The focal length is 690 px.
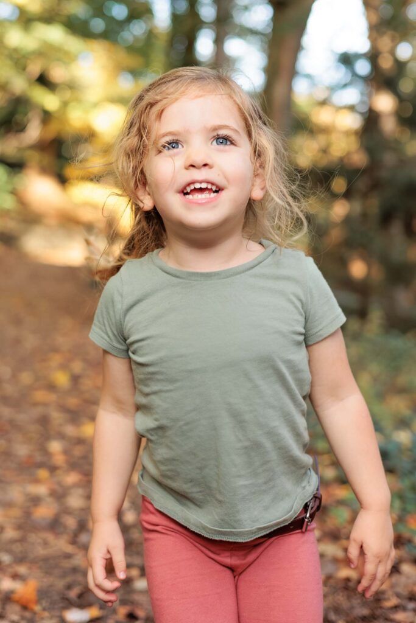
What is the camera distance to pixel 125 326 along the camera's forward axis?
2016 millimetres

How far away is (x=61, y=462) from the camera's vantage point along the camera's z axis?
5012mm

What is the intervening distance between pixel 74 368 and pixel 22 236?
10.6m

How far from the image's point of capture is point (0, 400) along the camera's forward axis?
21.1ft

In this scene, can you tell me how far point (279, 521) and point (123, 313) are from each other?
736mm

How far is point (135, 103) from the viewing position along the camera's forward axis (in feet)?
7.26

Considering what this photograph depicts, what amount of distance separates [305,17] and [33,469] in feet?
15.5

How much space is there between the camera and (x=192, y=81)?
206cm

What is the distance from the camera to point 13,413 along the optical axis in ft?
19.9

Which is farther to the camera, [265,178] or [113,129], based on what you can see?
[113,129]

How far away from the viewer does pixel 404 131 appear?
424 inches

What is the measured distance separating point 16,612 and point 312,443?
8.32 feet

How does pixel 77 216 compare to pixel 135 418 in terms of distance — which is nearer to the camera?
pixel 135 418

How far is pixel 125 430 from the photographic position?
213 cm

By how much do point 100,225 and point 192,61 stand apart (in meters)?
4.54

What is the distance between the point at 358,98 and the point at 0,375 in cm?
667

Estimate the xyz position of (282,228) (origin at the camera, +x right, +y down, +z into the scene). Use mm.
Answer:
(243, -269, 2240)

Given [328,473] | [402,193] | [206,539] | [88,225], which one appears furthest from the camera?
[88,225]

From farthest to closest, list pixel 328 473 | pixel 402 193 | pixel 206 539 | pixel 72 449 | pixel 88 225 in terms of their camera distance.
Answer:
pixel 88 225, pixel 402 193, pixel 72 449, pixel 328 473, pixel 206 539

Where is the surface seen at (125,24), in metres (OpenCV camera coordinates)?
(-1.16, -4.02, 9.65)

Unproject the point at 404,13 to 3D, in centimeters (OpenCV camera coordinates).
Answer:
(258, -391, 906)

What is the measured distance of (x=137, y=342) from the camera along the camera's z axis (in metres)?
1.99

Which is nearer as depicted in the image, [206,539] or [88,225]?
[206,539]
